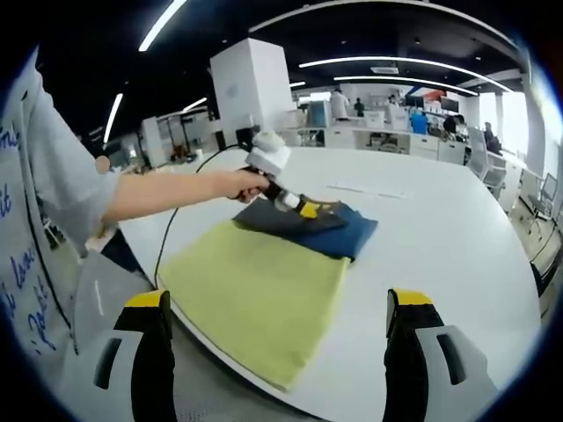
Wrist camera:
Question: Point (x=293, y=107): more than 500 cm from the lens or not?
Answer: No.

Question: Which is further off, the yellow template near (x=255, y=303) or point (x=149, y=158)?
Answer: Point (x=149, y=158).

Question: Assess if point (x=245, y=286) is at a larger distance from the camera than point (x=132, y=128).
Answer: No.

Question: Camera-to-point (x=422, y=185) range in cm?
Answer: 52.8 cm.

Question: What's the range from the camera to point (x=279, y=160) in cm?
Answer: 32.1 cm.

